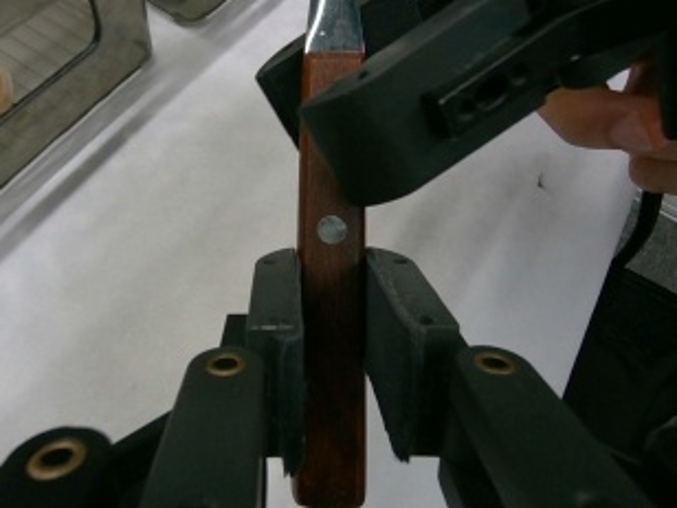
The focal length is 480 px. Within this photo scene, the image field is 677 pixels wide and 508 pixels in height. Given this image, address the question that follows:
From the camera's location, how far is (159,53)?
24.2 cm

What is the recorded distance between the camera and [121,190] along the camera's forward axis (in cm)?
20.5

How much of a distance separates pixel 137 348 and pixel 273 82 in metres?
0.117

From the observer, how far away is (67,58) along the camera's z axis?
0.225 m

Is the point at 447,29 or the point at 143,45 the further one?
the point at 143,45

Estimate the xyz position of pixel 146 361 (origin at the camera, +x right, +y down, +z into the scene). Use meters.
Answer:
(-0.074, 0.041, 0.176)

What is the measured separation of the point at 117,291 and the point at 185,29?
15.4cm

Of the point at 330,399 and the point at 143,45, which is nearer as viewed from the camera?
the point at 330,399

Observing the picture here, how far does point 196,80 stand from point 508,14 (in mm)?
196

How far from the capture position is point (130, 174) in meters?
0.209

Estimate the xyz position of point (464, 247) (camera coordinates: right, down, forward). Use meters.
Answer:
(0.058, -0.003, 0.229)

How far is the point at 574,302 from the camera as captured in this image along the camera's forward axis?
229 mm

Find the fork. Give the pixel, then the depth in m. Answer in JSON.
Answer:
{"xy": [333, 282], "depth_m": 0.089}

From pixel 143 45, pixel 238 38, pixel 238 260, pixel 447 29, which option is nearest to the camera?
pixel 447 29

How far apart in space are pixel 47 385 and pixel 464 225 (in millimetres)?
191

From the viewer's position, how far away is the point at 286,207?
0.715 ft

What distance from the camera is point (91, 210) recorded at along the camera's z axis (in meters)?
0.197

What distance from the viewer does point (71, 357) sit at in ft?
0.560
